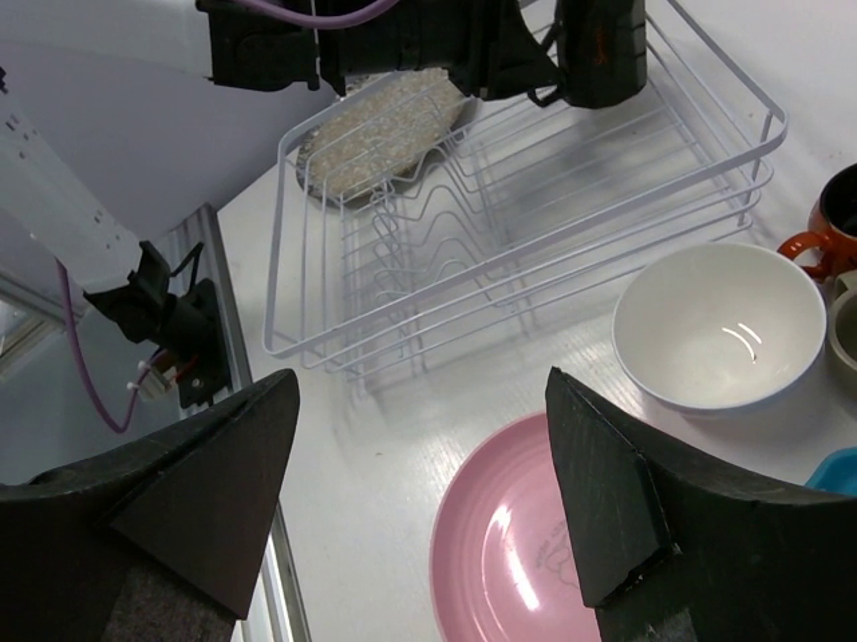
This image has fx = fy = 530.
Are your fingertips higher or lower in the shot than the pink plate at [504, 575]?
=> Higher.
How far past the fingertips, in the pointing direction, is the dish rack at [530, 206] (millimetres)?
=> Approximately 345 millimetres.
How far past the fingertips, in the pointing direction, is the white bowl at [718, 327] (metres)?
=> Approximately 0.149 metres.
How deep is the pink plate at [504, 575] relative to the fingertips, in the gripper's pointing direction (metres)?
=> Approximately 0.014 metres.
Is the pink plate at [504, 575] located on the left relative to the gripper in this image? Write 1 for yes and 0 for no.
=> 0
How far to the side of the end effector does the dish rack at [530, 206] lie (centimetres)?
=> 9.4 centimetres to the right.
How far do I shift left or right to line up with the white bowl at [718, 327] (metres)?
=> 0.198 metres to the right.
